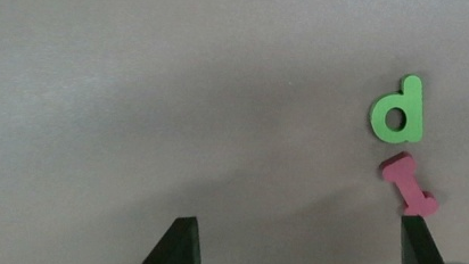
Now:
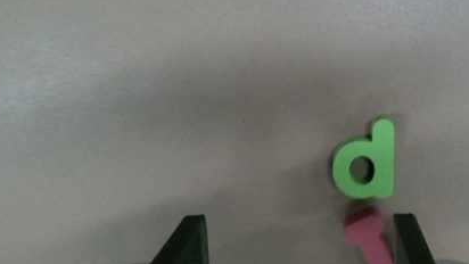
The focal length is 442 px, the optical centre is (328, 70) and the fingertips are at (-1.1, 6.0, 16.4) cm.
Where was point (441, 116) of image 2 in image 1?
[460, 71]
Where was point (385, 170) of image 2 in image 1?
[415, 118]
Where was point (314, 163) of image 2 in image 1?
[354, 116]
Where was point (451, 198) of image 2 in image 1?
out of view
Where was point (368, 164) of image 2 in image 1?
[401, 114]
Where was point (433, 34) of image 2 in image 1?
[450, 3]
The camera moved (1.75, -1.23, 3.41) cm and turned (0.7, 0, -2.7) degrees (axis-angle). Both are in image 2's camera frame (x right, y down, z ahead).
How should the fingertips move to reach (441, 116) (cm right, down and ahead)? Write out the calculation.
Same point in image 1: (460, 71)
Lens distortion: small
With the camera's turn undone = (460, 71) rotated by (-0.7, 0, 2.7) degrees = (460, 83)
Disparity in y = 83 − 116 = -33 px
Pixels from centre = 83 − 70 = 13 px
Depth = (focal length × move down − pixels from centre × move ahead) ÷ disparity = (442 × (-1.23) − 13 × 3.41) ÷ (-33) = (-543.66 − 44.33) ÷ (-33) = -587.99 ÷ (-33) = 17.8 cm
Right of the camera = (x − centre x) × depth ÷ focal length = (441 − 328) × 17.8 ÷ 442 = 4.6 cm
Down from the camera = (y − centre y) × depth ÷ focal length = (116 − 70) × 17.8 ÷ 442 = 1.9 cm
From the fingertips = (right, down, depth) − fingertips = (4.6, 1.9, 17.8) − (-1.1, 6.0, 16.4) = (5.7, -4.1, 1.4) cm
Is that point where the fingertips would close? no
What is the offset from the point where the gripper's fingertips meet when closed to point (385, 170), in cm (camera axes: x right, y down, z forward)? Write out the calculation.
Same point in image 1: (415, 118)
Lens distortion: small
With the camera's turn undone = (415, 118) rotated by (-0.7, 0, 2.7) degrees = (413, 128)
Disparity in y = 128 − 170 = -42 px
Pixels from centre = 128 − 70 = 58 px
Depth = (focal length × move down − pixels from centre × move ahead) ÷ disparity = (442 × (-1.23) − 58 × 3.41) ÷ (-42) = (-543.66 − 197.78) ÷ (-42) = -741.44 ÷ (-42) = 17.7 cm
Right of the camera = (x − centre x) × depth ÷ focal length = (385 − 328) × 17.7 ÷ 442 = 2.3 cm
Down from the camera = (y − centre y) × depth ÷ focal length = (170 − 70) × 17.7 ÷ 442 = 4.0 cm
From the fingertips = (right, down, depth) − fingertips = (2.3, 4.0, 17.7) − (-1.1, 6.0, 16.4) = (3.4, -2.0, 1.3) cm
Is that point where the fingertips would close? no
